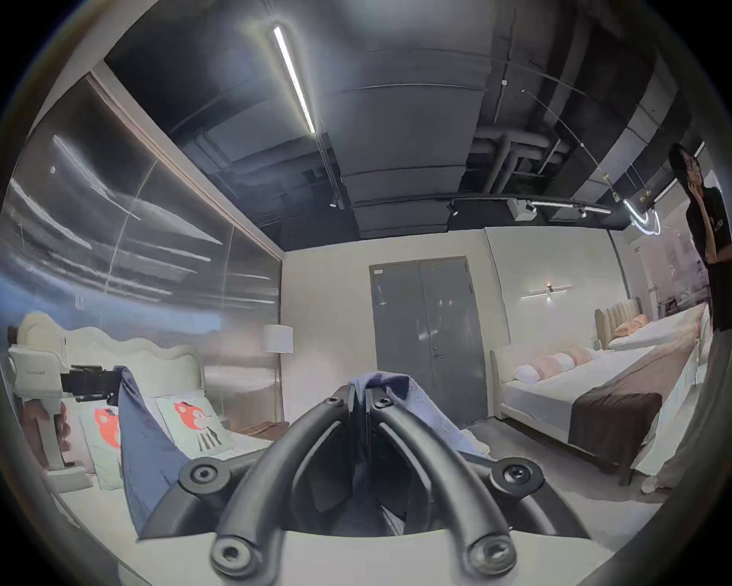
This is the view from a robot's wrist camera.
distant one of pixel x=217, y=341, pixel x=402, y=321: Pixel x=402, y=321
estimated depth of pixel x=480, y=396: 2.43 metres
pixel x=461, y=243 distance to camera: 3.04 metres
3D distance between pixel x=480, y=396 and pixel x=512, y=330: 1.01 metres
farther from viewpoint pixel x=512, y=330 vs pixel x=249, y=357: Pixel x=512, y=330
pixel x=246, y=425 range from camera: 1.81 metres
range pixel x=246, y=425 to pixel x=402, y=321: 2.29 metres
